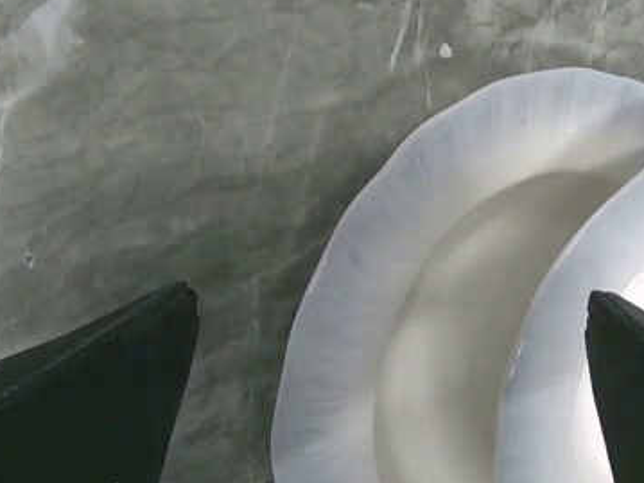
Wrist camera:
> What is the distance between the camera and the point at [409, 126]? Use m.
0.233 metres
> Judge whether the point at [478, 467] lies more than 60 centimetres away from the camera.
no
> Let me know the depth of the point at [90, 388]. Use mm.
108 millimetres
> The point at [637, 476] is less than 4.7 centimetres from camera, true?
no
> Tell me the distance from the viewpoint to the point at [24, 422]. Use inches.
3.6 inches
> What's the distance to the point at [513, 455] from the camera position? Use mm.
191 millimetres
